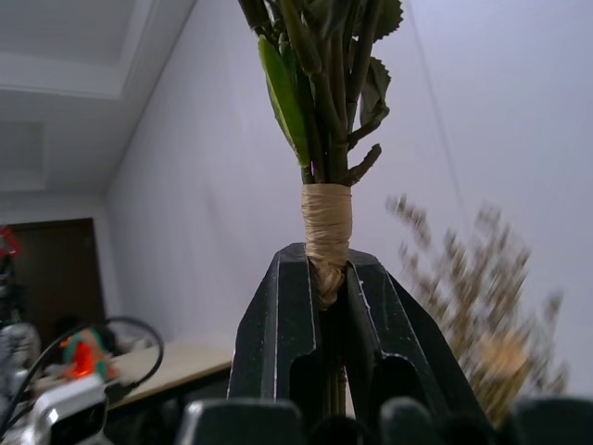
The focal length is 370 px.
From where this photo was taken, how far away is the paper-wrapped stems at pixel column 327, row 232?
8.1 centimeters.

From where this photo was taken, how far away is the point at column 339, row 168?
8.3 centimeters.

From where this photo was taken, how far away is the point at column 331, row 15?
7.7 centimeters.

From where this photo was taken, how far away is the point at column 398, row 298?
7.1 centimeters.

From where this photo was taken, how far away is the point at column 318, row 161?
8.2 centimeters.

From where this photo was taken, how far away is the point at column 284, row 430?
4.6 centimeters.

